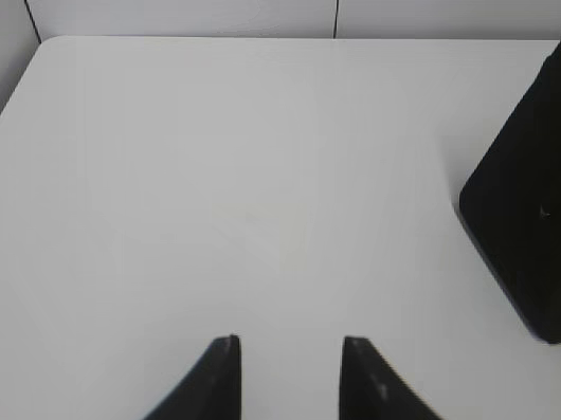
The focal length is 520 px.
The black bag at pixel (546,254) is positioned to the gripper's right.
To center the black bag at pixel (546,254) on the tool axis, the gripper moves 179 millimetres to the right and 64 millimetres down.
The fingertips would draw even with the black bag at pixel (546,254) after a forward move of 236 millimetres.
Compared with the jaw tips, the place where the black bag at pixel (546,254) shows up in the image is higher.
